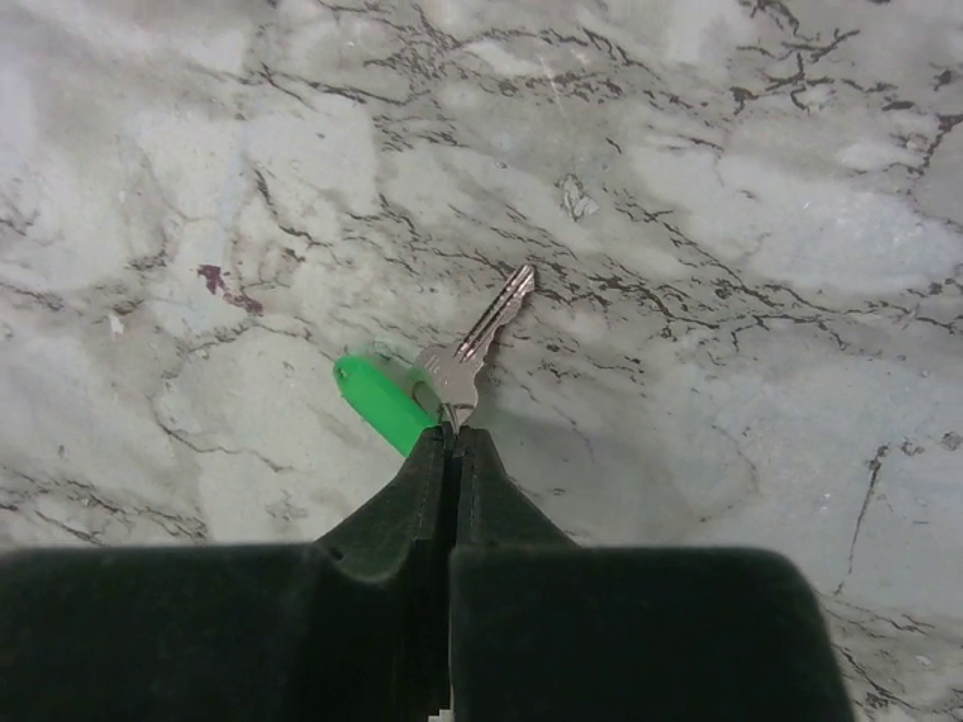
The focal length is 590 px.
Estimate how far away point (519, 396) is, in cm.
16.6
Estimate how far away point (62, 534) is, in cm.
23.9
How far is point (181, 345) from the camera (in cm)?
19.5
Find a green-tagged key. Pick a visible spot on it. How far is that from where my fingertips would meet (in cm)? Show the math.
Where the fingertips would meet: pixel (462, 442), depth: about 14.9 cm
Green-tagged key: pixel (372, 394), depth: about 16.5 cm
Ahead = object depth - fingertip depth = 16.5 - 14.9 = 1.6 cm
Right of the fingertips: about -2.6 cm
Down from the fingertips: about -1.1 cm
Straight-line distance = sqrt(ahead^2 + right^2 + down^2) = sqrt(1.6^2 + (-2.6)^2 + (-1.1)^2) = 3.2 cm
